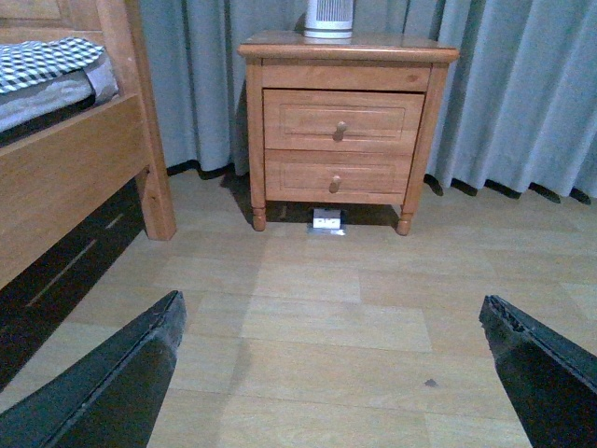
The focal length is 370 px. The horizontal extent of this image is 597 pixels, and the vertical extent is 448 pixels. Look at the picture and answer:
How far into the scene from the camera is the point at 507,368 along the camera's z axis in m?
0.089

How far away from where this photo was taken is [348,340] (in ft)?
2.453

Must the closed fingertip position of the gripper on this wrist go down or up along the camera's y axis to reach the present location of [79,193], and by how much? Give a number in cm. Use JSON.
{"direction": "up", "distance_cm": 8.3}

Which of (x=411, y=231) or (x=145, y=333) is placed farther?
(x=411, y=231)

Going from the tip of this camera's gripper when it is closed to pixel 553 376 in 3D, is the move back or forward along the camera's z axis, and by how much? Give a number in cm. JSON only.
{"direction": "back", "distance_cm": 2.5}

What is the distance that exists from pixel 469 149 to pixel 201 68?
86.6 centimetres

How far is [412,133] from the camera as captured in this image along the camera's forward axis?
0.878 m

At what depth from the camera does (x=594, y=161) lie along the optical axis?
1.183 meters

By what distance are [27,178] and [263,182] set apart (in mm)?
520

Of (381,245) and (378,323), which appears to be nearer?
(378,323)

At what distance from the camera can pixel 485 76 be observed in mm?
1054

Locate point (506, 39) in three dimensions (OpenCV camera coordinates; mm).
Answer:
(567, -514, 1000)

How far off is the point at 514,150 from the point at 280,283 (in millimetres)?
880

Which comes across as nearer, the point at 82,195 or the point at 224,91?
the point at 82,195

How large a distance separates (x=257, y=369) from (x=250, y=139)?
0.522 metres

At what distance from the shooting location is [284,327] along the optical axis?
2.548ft

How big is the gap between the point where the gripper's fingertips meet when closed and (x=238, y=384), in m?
0.620

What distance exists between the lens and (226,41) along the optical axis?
1047 mm

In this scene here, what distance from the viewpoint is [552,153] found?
118.8cm

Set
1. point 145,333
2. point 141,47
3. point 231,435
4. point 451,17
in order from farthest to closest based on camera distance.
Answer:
1. point 451,17
2. point 141,47
3. point 231,435
4. point 145,333

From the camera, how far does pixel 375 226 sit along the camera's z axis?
1.126 m

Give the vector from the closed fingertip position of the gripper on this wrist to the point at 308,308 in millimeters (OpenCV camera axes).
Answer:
(14, 154, 723)

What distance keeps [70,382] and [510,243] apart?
1189 mm

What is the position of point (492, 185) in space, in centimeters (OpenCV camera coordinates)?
(72.9, -16.5, 139.1)

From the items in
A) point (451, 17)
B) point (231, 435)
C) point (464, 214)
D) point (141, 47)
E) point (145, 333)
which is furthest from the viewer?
point (464, 214)

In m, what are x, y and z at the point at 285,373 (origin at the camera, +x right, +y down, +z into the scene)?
(-0.022, 0.263, 0.678)

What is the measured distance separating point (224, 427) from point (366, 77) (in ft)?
2.423
